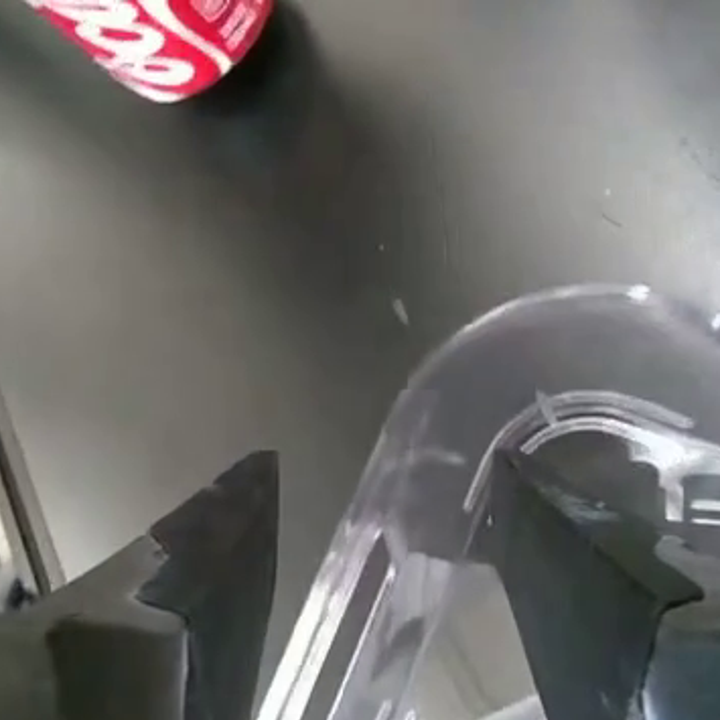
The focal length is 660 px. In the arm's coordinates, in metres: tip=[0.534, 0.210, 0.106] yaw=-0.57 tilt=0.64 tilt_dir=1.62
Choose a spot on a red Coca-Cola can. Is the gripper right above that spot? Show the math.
Red Coca-Cola can: at (169, 43)
Where the gripper would land: (480, 475)
Gap right in the picture ≈ -0.079 m
Gap up in the picture ≈ 0.129 m
Picture right, in the arm's axes = (cos(yaw), sin(yaw)) = (cos(-0.57), sin(-0.57)) = (0.842, -0.540)
Picture up, in the arm's axes = (-sin(yaw), cos(yaw)) = (0.540, 0.842)
Move = gap right × picture right + gap up × picture up = -0.079 × (0.842, -0.540) + 0.129 × (0.540, 0.842) = (0.003, 0.151) m
Goal = tip + move = (0.534, 0.210) + (0.003, 0.151) = (0.537, 0.361) m
Distance to move = √(0.003² + 0.151²) = 0.151 m
Lined up (within 0.02 m)? 0.151 ≥ 0.02, so no
